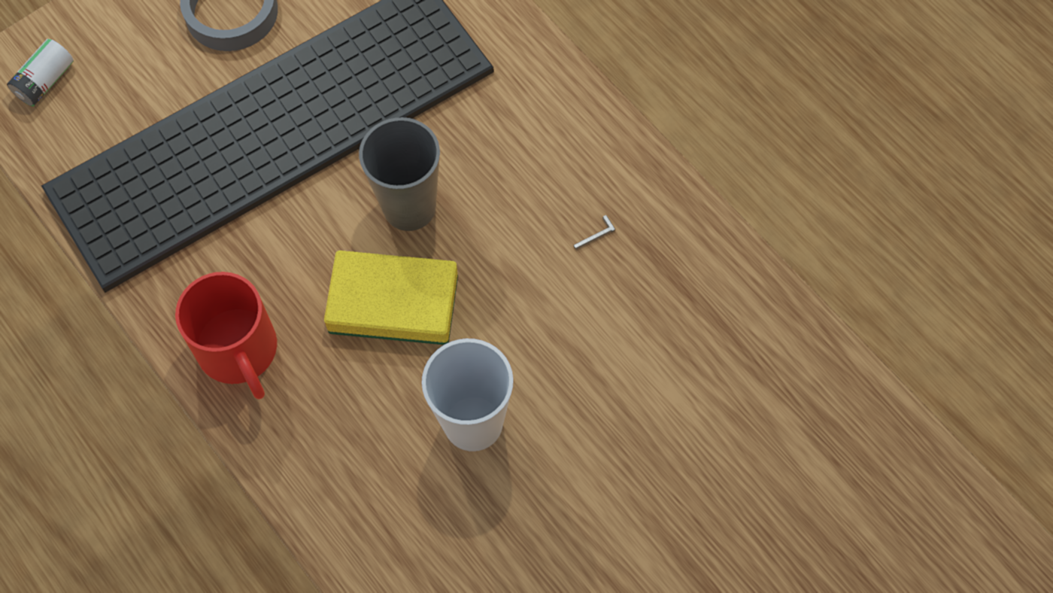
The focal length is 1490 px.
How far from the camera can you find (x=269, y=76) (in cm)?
147.4

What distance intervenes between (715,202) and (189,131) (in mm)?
514

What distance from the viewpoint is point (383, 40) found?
1492 mm

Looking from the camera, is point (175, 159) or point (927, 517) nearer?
point (927, 517)

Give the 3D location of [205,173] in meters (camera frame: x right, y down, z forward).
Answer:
(-0.307, -0.118, 1.432)

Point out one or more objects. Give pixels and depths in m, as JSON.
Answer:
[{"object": "mug", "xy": [224, 323], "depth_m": 1.383}, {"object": "sponge", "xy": [391, 297], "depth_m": 1.364}]

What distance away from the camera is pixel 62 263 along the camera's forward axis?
244.0 cm

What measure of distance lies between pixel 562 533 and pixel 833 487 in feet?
0.799

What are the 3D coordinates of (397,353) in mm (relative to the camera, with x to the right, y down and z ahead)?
(-119, 52, 1374)

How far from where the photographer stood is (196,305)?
1.344m

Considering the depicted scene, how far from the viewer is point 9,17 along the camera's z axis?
2.632 meters

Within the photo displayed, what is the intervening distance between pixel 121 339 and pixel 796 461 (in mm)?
1382

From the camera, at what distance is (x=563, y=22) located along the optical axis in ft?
8.577

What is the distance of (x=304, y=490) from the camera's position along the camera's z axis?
1323mm

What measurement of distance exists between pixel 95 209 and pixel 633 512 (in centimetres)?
58.2

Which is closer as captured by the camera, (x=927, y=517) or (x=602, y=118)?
(x=927, y=517)

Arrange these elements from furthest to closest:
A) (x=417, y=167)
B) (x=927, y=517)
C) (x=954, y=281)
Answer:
(x=954, y=281), (x=417, y=167), (x=927, y=517)

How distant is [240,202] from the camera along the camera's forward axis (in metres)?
1.422
